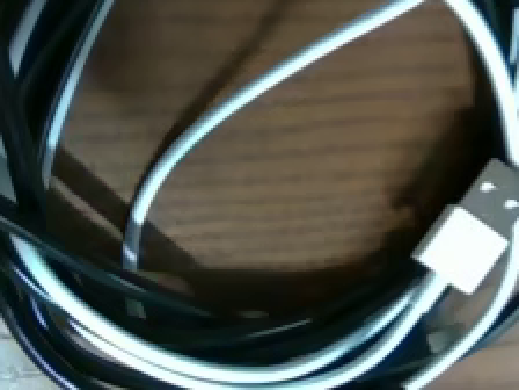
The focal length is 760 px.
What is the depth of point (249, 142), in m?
0.149
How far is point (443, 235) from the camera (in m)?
0.154
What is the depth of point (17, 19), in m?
0.121
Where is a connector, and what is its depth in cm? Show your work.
Position in the image: (464, 244)
Endpoints: (440, 277), (518, 173)
Apparent size = sqrt((518 - 440)^2 + (277 - 173)^2) = 130 px
Physical size: about 2.8 cm
Distance = focal length * physical size / apparent size = 760 * 2.8 / 130 = 16.4 cm
